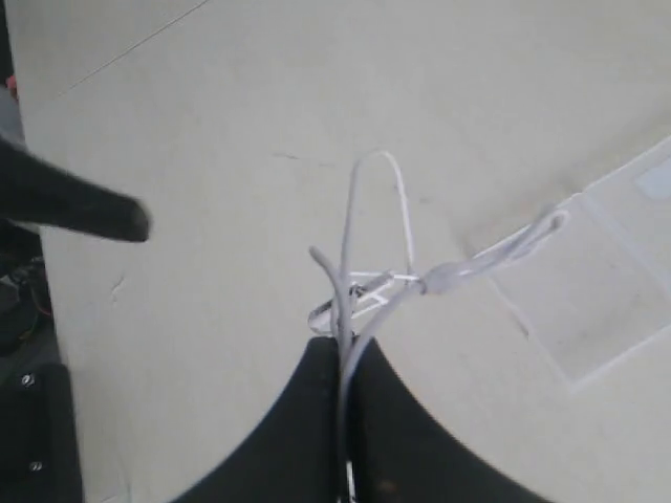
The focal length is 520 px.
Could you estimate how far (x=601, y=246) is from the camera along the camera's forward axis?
38.1cm

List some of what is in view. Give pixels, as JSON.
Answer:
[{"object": "white earphone cable", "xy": [450, 275]}]

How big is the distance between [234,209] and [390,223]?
158 millimetres

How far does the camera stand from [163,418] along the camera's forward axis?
0.44m

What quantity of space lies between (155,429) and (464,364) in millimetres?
259

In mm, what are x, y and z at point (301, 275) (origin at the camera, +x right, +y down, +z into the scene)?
(-28, 39, 451)

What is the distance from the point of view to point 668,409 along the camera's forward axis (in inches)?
12.99

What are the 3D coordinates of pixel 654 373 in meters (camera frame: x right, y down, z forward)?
(0.209, 0.093, 0.340)

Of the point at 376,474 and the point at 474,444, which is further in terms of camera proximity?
the point at 474,444

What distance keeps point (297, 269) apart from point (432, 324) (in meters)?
0.13

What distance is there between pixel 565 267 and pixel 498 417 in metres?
0.12

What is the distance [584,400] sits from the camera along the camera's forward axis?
34.6 cm

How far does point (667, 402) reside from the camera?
33.1 cm

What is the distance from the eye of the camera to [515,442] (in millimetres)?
349

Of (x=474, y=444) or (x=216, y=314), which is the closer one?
(x=474, y=444)

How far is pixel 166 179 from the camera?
54.6 cm

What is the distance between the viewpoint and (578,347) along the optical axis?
35.9cm

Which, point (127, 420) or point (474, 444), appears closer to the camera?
point (474, 444)
